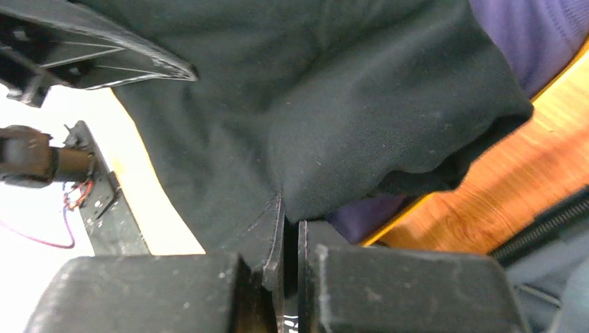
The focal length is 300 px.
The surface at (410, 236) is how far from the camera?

11.5 in

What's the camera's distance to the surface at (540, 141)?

9.9 in

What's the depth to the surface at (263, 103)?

6.3 in

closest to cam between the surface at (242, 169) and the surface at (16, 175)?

the surface at (242, 169)

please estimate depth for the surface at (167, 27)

5.6 in

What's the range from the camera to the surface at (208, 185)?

7.4 in

